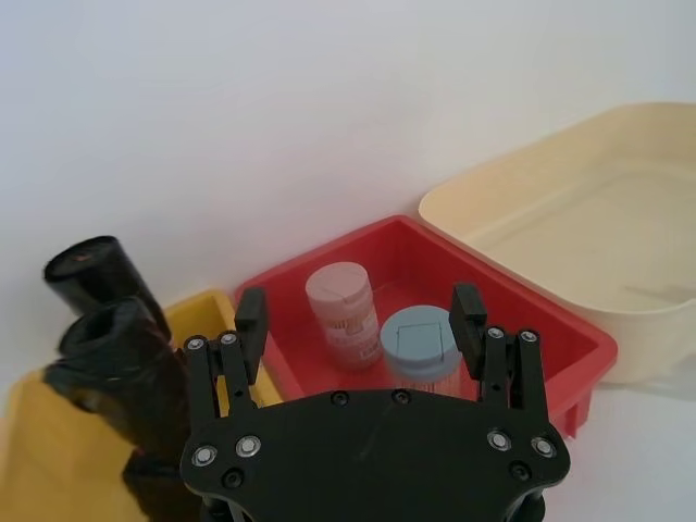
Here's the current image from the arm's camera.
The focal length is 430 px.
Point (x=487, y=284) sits 330 mm from the camera.
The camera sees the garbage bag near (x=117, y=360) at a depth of 203 mm.
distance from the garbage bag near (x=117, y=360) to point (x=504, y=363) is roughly 173 mm
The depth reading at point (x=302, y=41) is 348 mm.
